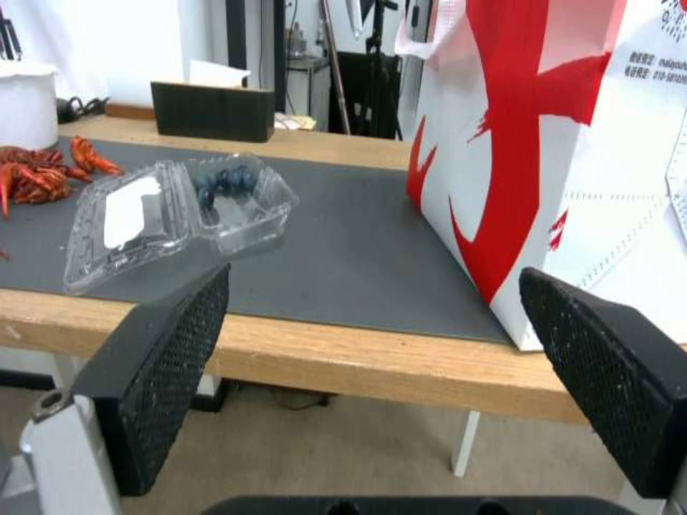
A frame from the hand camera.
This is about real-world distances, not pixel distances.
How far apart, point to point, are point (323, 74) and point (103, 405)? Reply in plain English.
As the crow flies, point (323, 74) to point (103, 405) is 234.5 cm.
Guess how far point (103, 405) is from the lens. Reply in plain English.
From the lens, point (103, 405) is about 6.7 cm away.
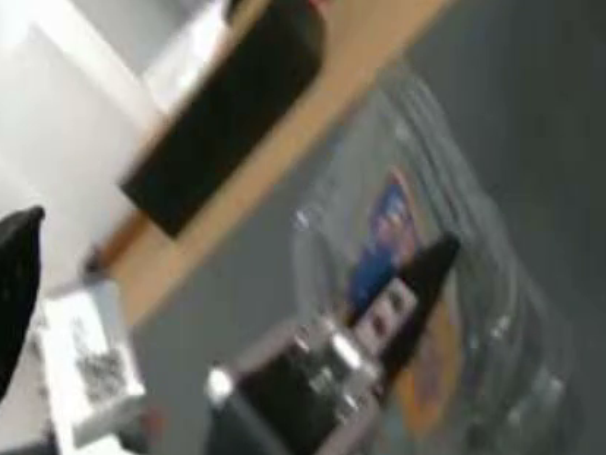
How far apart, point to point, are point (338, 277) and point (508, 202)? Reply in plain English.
As the crow flies, point (338, 277) to point (508, 202) is 11.7 cm.
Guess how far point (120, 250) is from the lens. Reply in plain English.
From the lens, point (120, 250) is about 90.0 cm away.
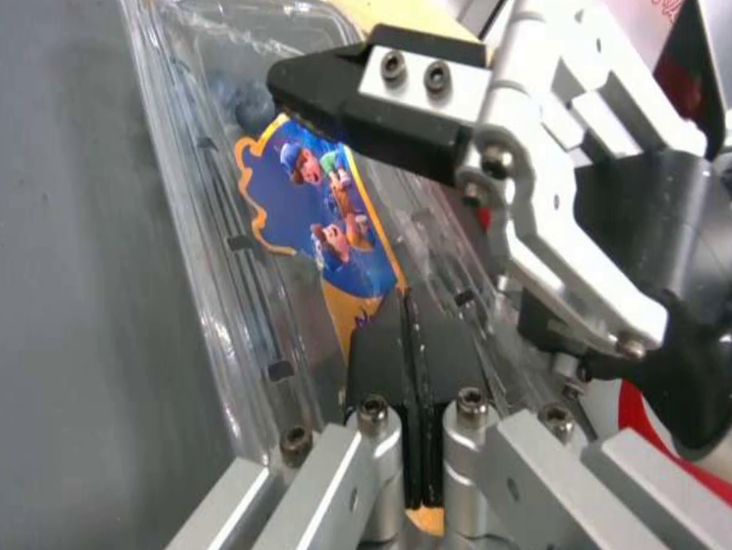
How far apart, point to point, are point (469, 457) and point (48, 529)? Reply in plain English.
As the crow flies, point (469, 457) to point (48, 529) is 9.0 cm.
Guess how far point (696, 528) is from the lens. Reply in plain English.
From the lens, point (696, 528) is about 5.9 cm away.
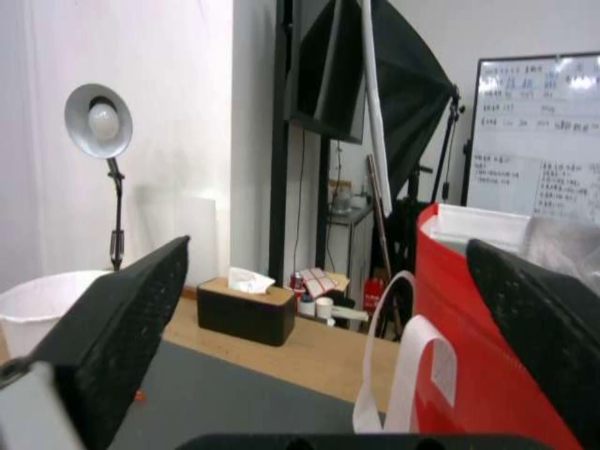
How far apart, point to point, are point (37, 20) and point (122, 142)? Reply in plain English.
As the crow flies, point (37, 20) to point (122, 142) is 71.5 cm.
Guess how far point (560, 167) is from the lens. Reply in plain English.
From the lens, point (560, 167) is about 197.0 cm away.
